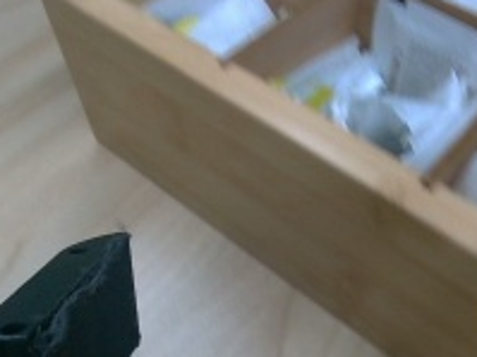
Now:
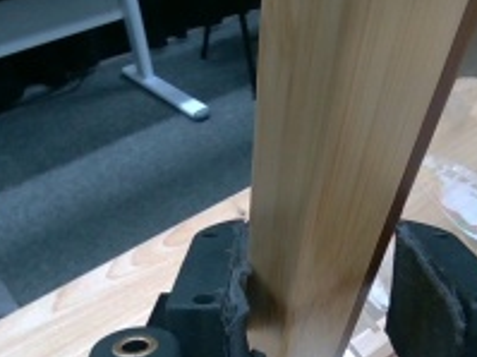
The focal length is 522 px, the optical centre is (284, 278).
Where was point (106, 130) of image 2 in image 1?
out of view
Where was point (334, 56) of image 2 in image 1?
moved
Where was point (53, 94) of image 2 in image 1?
out of view
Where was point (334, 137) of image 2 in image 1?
moved
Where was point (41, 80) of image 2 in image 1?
out of view
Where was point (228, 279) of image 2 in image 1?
on the gripper
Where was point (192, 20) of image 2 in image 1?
out of view
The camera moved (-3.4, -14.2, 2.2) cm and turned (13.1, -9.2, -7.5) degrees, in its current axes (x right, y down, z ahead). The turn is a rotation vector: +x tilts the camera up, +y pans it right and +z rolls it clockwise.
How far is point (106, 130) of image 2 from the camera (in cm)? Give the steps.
In image 1: out of view, so can't triangulate
Depth by eye ≈ 177.3 cm
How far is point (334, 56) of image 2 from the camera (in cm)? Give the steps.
In image 1: it moved, so can't triangulate
Depth by eye ≈ 6.5 cm
